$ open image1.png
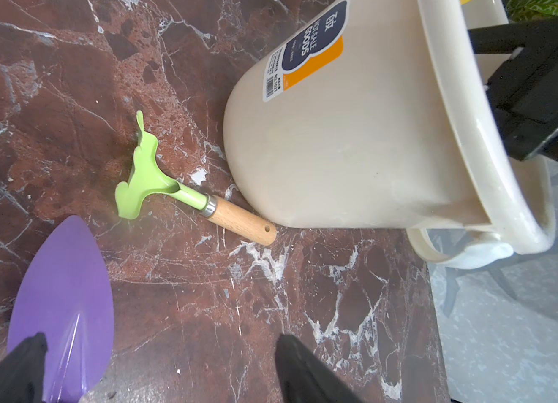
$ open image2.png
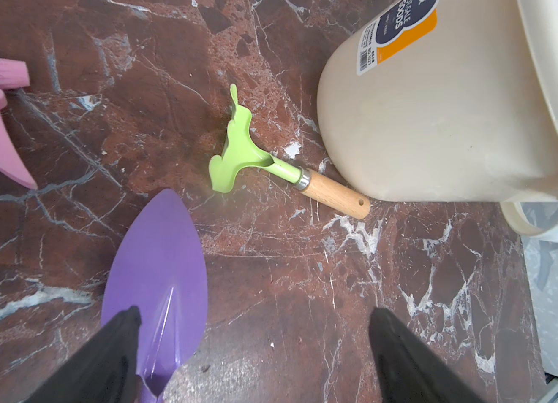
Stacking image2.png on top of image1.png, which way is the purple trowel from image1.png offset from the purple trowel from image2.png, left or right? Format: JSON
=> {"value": "left"}
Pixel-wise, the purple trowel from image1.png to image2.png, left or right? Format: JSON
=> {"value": "right"}
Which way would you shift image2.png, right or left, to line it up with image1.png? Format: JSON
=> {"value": "left"}
